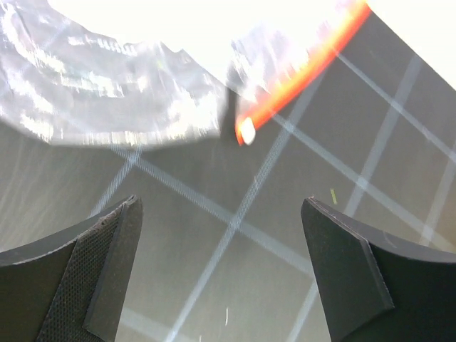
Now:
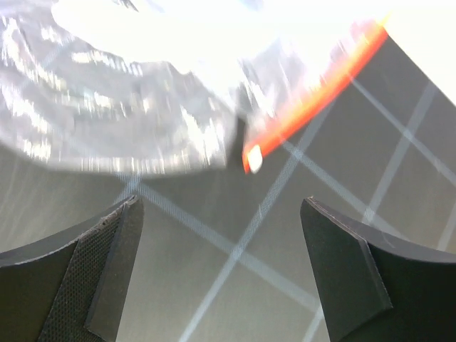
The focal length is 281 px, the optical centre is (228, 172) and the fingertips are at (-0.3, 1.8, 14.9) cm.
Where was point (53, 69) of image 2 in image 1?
[51, 51]
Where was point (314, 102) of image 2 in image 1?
[303, 76]
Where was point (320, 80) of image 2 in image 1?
[307, 54]
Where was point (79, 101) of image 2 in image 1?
[77, 81]
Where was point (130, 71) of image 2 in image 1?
[123, 52]
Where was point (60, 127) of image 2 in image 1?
[60, 107]
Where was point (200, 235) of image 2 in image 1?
[199, 206]
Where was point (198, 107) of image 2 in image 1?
[191, 82]
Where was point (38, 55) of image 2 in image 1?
[37, 39]
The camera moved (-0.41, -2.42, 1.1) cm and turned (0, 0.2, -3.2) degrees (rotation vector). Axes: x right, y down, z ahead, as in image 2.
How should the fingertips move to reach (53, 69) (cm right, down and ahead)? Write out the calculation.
Match in image 1: (51, 51)
Lens distortion: small
Corrected for the turn = (51, 51) rotated by (0, -0.2, 3.2) degrees = (57, 41)
Shift in y = 41 - 69 = -28 px
Pixels from centre = 41 - 172 = -131 px
Depth = (focal length * move down - pixels from centre * move ahead) / shift = (281 * (-2.42) - (-131) * 1.1) / (-28) = (-680.02 - (-144.1)) / (-28) = -535.92 / (-28) = 19.1 cm
Right of the camera ~ -12.1 cm
Down from the camera ~ -7.1 cm
From the fingertips = (right, down, depth) - fingertips = (-12.1, -7.1, 19.1) - (-0.3, 1.8, 14.9) = (-11.8, -8.9, 4.2) cm
Between the fingers? no
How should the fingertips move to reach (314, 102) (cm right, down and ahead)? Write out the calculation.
Match in image 1: (303, 76)
Lens distortion: small
Corrected for the turn = (303, 76) rotated by (0, -0.2, 3.2) degrees = (307, 80)
Shift in y = 80 - 102 = -22 px
Pixels from centre = 80 - 172 = -92 px
Depth = (focal length * move down - pixels from centre * move ahead) / shift = (281 * (-2.42) - (-92) * 1.1) / (-22) = (-680.02 - (-101.2)) / (-22) = -578.82 / (-22) = 26.3 cm
Right of the camera = (x - centre x) * depth / focal length = (314 - 228) * 26.3 / 281 = 8.0 cm
Down from the camera = (y - centre y) * depth / focal length = (102 - 172) * 26.3 / 281 = -6.6 cm
From the fingertips = (right, down, depth) - fingertips = (8.0, -6.6, 26.3) - (-0.3, 1.8, 14.9) = (8.3, -8.4, 11.4) cm
Between the fingers? no
